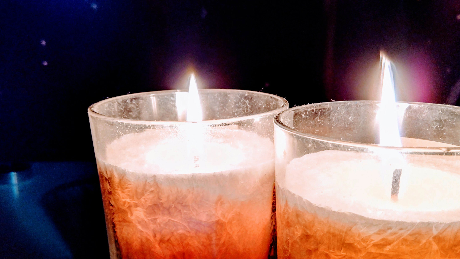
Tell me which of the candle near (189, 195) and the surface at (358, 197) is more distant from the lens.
The candle near (189, 195)
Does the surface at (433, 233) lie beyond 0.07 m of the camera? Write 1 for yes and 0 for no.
1
